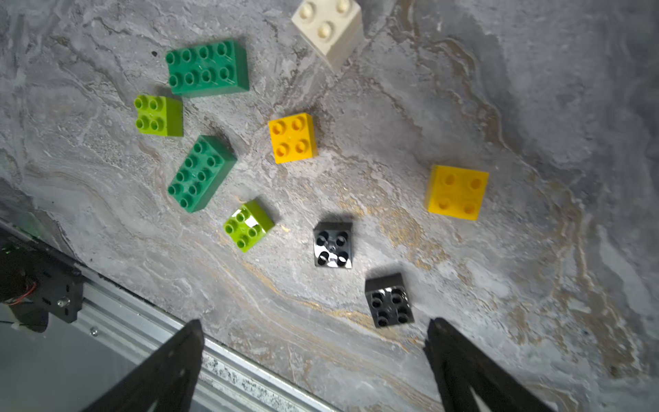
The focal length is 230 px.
Input: How far away from the viewer does pixel (95,164) sit? No need to be exact. Tell me briefly.
Output: Roughly 25 cm.
Input: How far away from the viewer does pixel (185,115) sit? No need to be exact. Tell me briefly.
Output: Roughly 22 cm.
Input: How far away from the viewer does pixel (70,50) sit? No need to be exact. Tell me briefly.
Output: Roughly 23 cm.
Input: How far away from the viewer does pixel (175,80) sit? No need to be exact. Tell me briefly.
Output: Roughly 19 cm.
Input: How far away from the viewer does pixel (88,47) sit? No need to be exact. Tell me briefly.
Output: Roughly 23 cm.
Input: How far away from the viewer does pixel (291,332) sit? No need to be exact. Tell me briefly.
Output: Roughly 24 cm.
